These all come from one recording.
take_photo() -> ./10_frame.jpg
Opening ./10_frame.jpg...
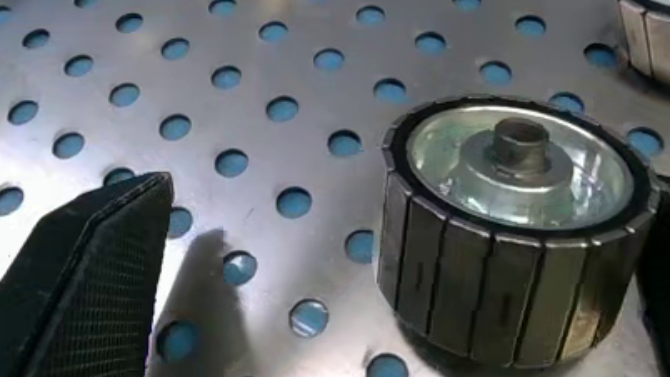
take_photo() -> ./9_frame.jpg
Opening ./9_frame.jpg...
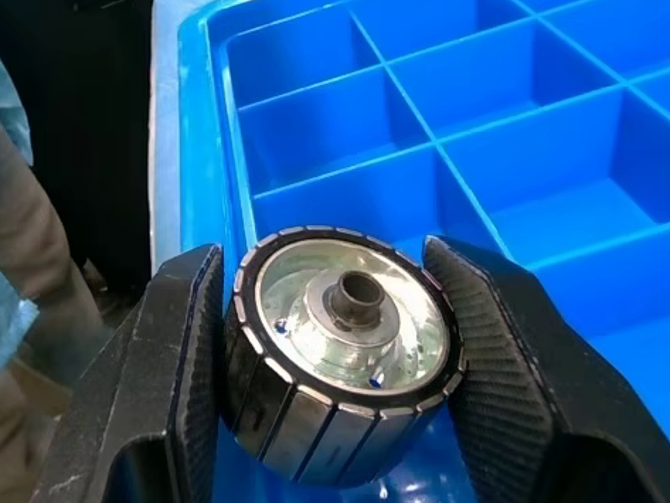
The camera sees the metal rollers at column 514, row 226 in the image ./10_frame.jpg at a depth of 3 inches.
